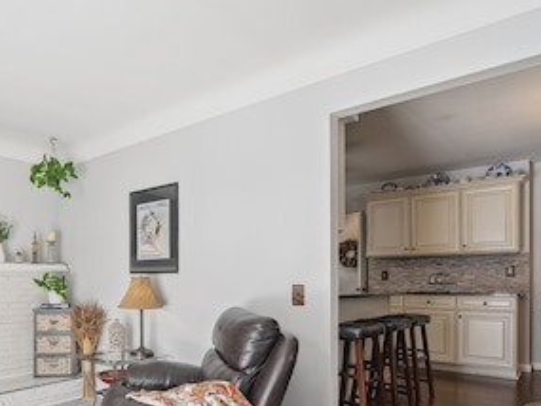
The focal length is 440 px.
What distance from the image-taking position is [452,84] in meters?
2.87

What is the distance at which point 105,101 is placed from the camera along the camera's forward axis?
11.8 feet

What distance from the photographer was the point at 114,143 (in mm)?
4251

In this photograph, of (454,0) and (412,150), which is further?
(412,150)

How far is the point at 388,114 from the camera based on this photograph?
4258 millimetres

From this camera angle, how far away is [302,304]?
3.03 m

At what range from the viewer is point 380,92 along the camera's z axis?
9.80 ft

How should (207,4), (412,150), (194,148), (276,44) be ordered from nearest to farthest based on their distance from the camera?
(207,4)
(276,44)
(194,148)
(412,150)

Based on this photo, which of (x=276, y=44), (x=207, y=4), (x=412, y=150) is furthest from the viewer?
(x=412, y=150)

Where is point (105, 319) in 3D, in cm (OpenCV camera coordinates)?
(-169, 118, 404)

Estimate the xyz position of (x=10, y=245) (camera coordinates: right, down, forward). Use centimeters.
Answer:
(-270, 42, 402)

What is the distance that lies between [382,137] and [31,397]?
13.8 feet

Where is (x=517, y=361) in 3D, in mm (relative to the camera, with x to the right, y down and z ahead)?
(2701, 1894, 5584)

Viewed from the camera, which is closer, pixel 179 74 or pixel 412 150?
pixel 179 74

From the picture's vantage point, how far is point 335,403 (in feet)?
9.61

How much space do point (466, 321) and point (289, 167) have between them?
145 inches

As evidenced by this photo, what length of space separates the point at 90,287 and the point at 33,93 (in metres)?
1.97

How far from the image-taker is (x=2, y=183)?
159 inches

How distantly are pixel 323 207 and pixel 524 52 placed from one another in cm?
120

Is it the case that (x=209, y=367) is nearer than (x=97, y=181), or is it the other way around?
(x=209, y=367)

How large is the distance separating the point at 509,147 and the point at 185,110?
3660 millimetres

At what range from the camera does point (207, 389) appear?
1996mm

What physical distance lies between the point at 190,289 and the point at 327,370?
1.30 meters
